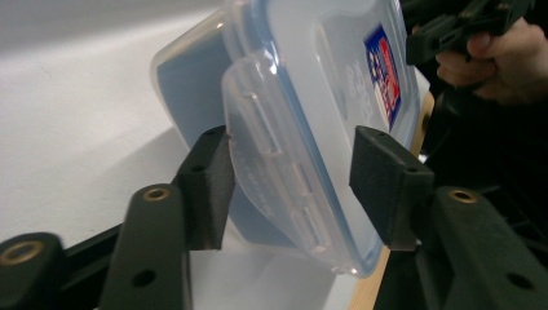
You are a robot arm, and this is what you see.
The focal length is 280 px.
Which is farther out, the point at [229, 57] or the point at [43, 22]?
The point at [43, 22]
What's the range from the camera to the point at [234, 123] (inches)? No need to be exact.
4 in
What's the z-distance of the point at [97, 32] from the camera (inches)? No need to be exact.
7 in
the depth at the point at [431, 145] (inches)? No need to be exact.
16 in
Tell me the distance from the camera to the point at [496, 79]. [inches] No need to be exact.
11 in
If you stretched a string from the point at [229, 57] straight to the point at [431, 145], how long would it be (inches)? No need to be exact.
16 in
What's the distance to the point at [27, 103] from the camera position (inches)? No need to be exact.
5 in
